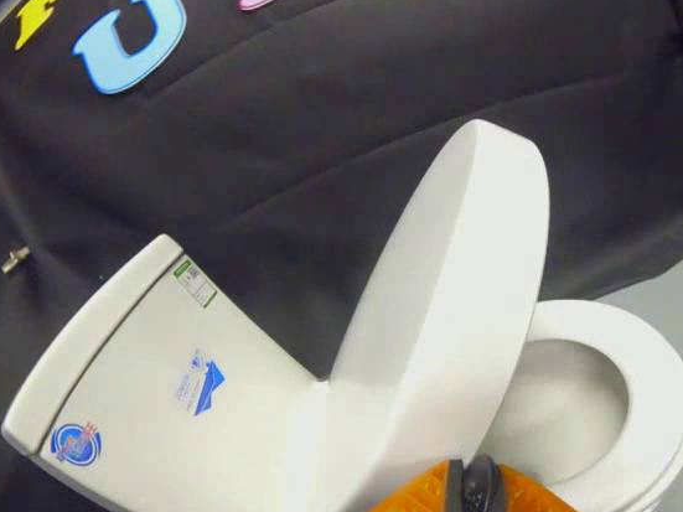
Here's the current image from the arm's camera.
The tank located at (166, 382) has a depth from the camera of 42.1 cm.
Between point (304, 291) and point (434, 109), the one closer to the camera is point (434, 109).
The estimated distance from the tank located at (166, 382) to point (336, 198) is 56.1 cm.
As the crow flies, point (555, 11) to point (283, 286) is 92.4 cm.
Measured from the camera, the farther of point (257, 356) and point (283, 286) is point (283, 286).
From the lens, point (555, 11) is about 56.1 cm away.
